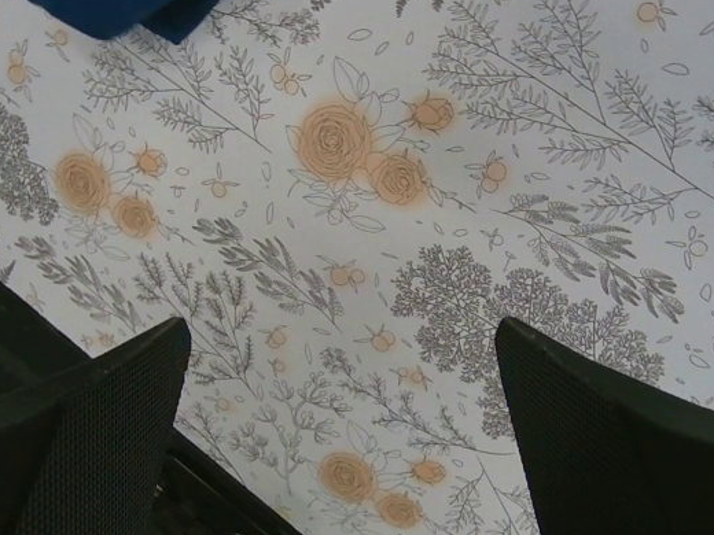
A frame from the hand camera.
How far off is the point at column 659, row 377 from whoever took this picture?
The depth is 29.5 centimetres.
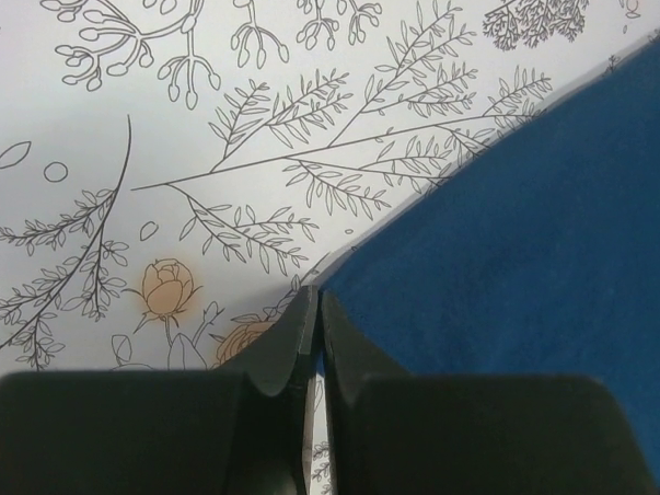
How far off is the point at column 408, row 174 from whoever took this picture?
The depth is 15.8 centimetres.
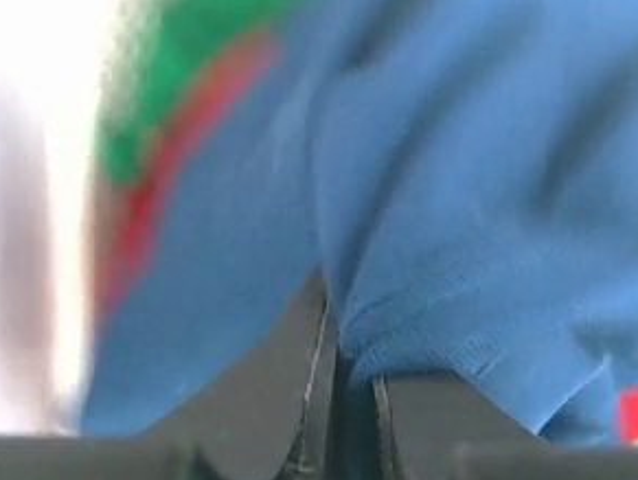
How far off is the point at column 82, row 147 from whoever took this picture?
The depth is 31.9 centimetres.
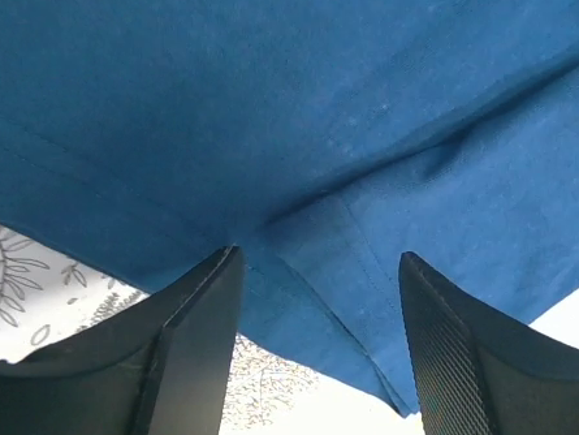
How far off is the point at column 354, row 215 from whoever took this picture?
The depth is 17.0 centimetres.
